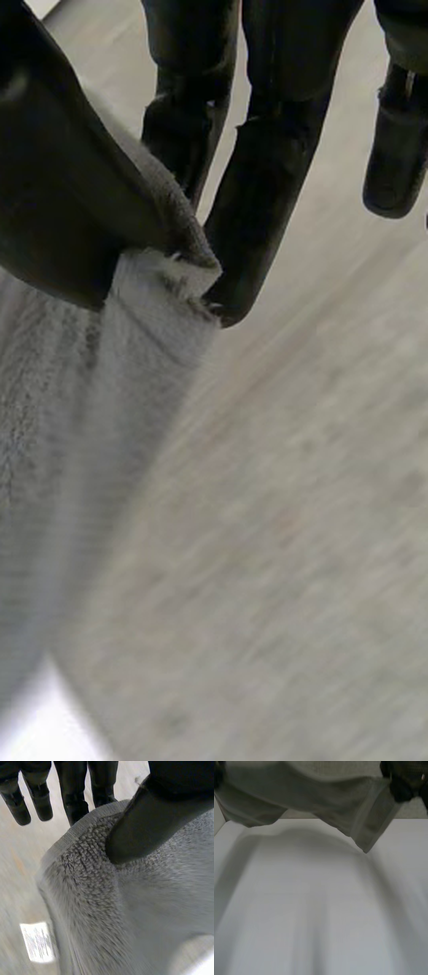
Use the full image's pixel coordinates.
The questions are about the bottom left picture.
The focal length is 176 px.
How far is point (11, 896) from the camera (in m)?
0.55
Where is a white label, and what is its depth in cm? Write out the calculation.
Location: (38, 942)
Edge pixels: (33, 924), (44, 963)
Size in pixels = sqrt((44 - 33)^2 + (963 - 924)^2) = 41 px
True size ≈ 12.2 cm
Distance = focal length * true size / size in pixels = 176 * 12.2 / 41 = 52.4 cm
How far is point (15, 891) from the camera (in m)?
0.56
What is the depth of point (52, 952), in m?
0.53
